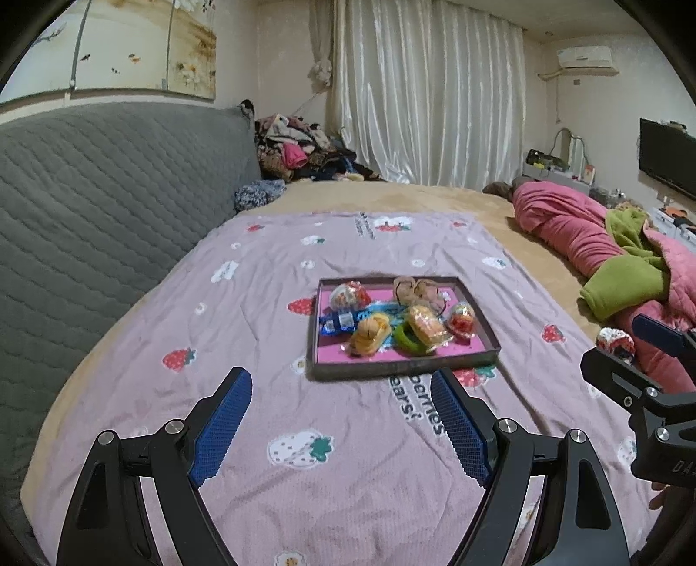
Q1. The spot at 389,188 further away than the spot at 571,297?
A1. yes

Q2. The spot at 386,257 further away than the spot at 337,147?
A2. no

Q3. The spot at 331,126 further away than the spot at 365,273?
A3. yes

